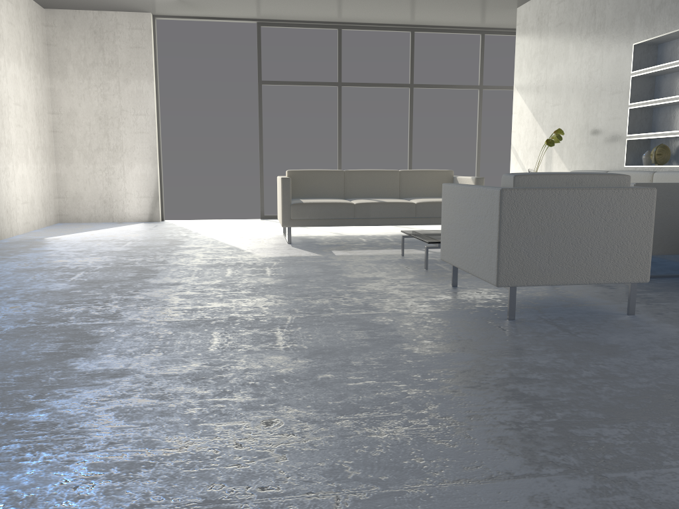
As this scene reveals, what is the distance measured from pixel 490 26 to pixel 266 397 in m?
7.15

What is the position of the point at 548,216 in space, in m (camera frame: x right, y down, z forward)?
(0.92, -0.17, 2.59)

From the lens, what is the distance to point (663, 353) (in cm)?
218

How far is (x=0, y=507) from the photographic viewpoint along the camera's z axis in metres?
1.19

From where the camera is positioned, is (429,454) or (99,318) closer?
(429,454)

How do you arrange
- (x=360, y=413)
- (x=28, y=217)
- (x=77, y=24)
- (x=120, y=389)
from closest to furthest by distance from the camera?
(x=360, y=413), (x=120, y=389), (x=28, y=217), (x=77, y=24)

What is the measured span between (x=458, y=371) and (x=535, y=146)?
5.02m

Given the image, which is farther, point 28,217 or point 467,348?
point 28,217

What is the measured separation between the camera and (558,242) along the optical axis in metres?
2.62

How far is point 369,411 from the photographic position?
167 cm

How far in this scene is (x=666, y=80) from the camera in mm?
4701

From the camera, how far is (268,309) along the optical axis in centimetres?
285

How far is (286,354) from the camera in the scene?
2171mm

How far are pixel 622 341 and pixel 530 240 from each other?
1.83ft

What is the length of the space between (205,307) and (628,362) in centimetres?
187

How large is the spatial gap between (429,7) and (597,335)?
212 inches

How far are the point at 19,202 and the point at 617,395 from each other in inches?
234

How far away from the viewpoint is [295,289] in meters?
3.32

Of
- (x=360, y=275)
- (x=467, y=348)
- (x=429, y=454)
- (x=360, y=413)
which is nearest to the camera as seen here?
(x=429, y=454)

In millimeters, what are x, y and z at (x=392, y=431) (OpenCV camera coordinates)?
(140, 463, 1541)

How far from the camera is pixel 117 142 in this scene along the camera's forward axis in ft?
23.5

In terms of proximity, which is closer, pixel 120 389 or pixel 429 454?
pixel 429 454

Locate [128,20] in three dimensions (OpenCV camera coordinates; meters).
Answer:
(-2.51, -2.78, 6.98)
